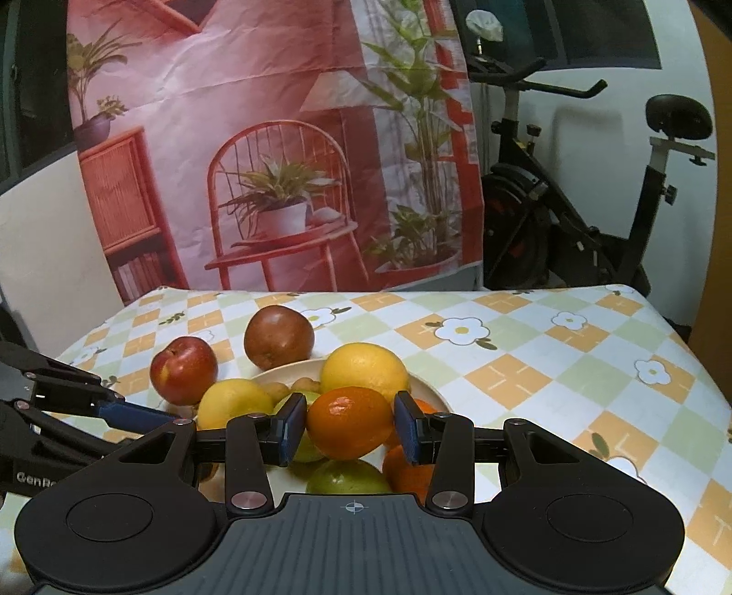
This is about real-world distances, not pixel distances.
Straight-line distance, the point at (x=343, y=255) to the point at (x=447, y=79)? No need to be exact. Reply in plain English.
The straight-line distance between the point at (x=343, y=255) and the point at (x=447, y=79) is 71cm.
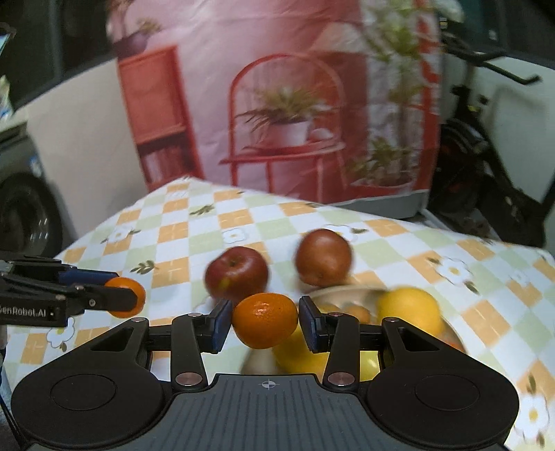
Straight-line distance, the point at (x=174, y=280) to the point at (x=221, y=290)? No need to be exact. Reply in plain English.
The straight-line distance between the point at (x=174, y=280) and the point at (x=221, y=290) is 11cm.
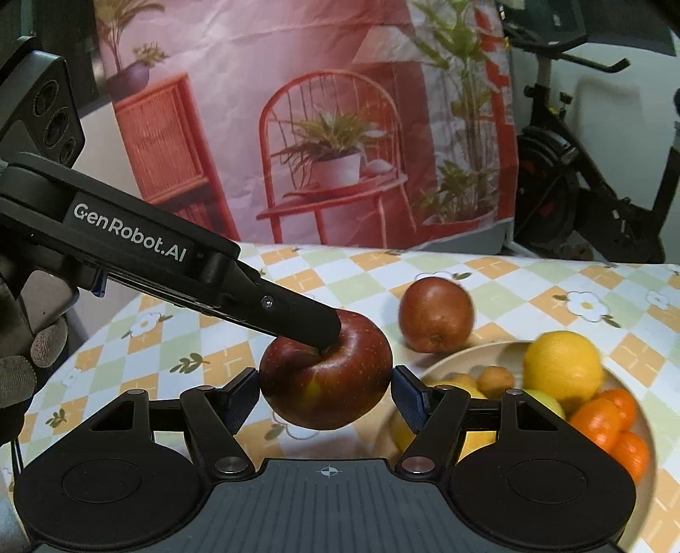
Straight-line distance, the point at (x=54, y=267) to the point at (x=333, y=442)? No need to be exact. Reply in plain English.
The straight-line distance between the point at (x=54, y=267) and the point at (x=333, y=442) is 20cm.
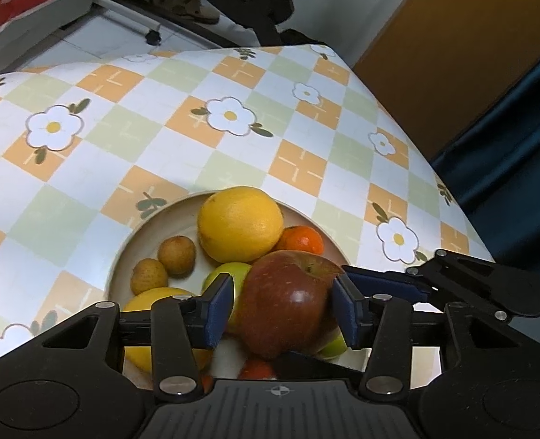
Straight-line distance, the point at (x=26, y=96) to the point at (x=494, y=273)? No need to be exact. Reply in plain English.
The straight-line distance between the point at (x=26, y=96) and the point at (x=494, y=273) is 42cm.
